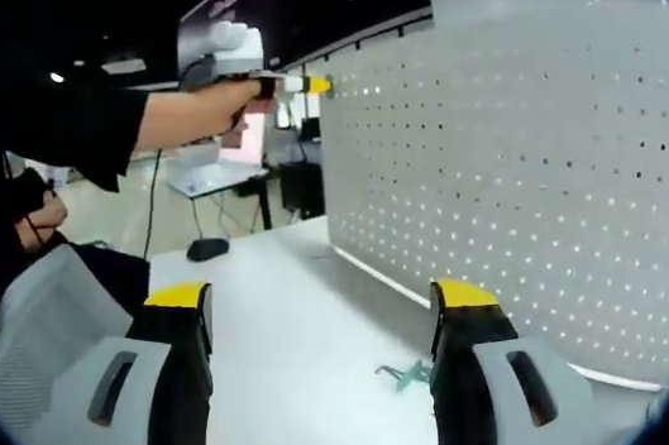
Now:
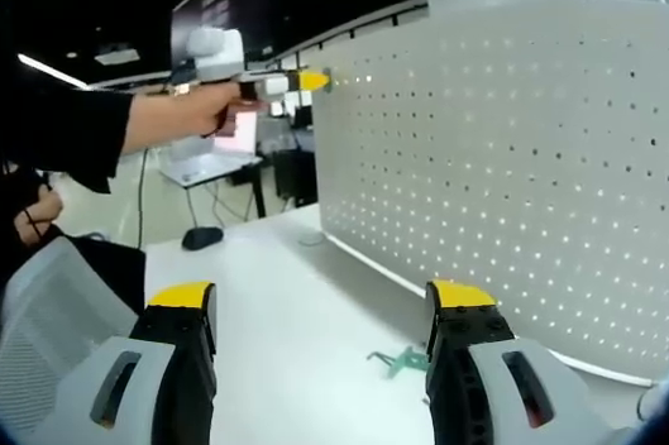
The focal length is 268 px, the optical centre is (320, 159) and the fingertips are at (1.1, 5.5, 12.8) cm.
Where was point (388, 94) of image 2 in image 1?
[397, 105]
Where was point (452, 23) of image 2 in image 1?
[457, 33]
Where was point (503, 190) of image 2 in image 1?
[514, 200]
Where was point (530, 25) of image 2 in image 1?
[538, 33]
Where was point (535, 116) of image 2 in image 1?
[545, 125]
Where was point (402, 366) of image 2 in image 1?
[411, 379]
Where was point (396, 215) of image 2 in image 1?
[405, 227]
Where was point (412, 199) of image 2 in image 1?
[422, 210]
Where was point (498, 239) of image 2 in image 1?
[509, 250]
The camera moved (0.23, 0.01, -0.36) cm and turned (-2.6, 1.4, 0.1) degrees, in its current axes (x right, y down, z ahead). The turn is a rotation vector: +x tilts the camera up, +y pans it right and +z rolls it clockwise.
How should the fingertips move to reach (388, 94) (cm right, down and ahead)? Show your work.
Match in image 1: (397, 105)
Lens distortion: small
Corrected for the turn = (397, 105) rotated by (2.6, -1.4, -0.1) degrees = (391, 92)
Shift in x = 391 - 388 = 3 px, too small to triangulate
Estimated depth ~ 34.0 cm
Right of the camera ~ 9.1 cm
Down from the camera ~ -8.6 cm
From the fingertips = (right, down, depth) - fingertips = (9.1, -8.6, 34.0) - (1.1, 5.5, 12.8) = (8.0, -14.1, 21.2) cm
Between the fingers? no
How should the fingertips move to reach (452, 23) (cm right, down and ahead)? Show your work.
Match in image 1: (457, 33)
Lens distortion: too large to triangulate
Estimated depth ~ 23.7 cm
Right of the camera ~ 14.2 cm
Down from the camera ~ -14.7 cm
From the fingertips = (right, down, depth) - fingertips = (14.2, -14.7, 23.7) - (1.1, 5.5, 12.8) = (13.1, -20.2, 10.9) cm
Between the fingers? no
